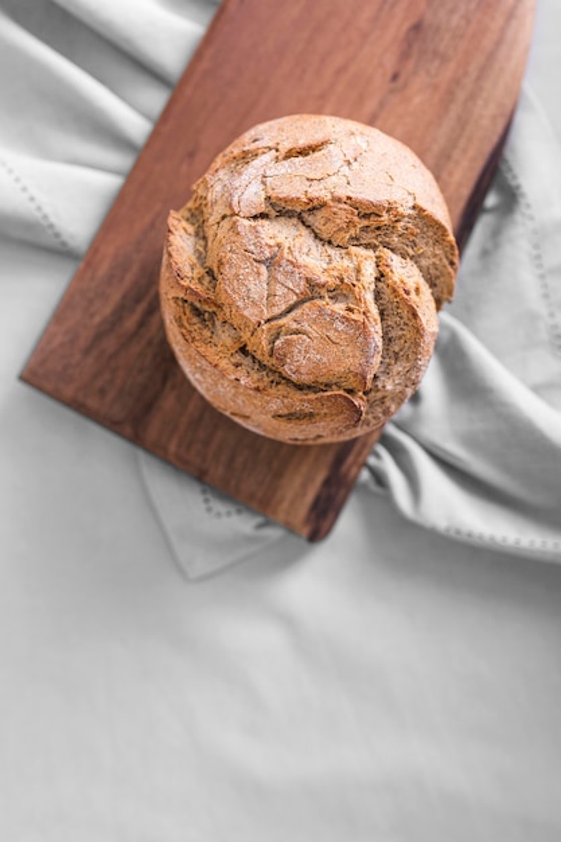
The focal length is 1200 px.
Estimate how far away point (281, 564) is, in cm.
85.7
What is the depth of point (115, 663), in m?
0.86
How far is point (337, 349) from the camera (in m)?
0.65
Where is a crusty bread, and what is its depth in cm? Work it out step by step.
Location: (308, 279)
Edges: (276, 437), (341, 120)
Span in pixels = sqrt((341 - 276)^2 + (437 - 120)^2) = 324 px
Real span ≈ 18.0 cm
Distance = focal length * real span / span in pixels = 1200 * 18.0 / 324 = 66.7 cm
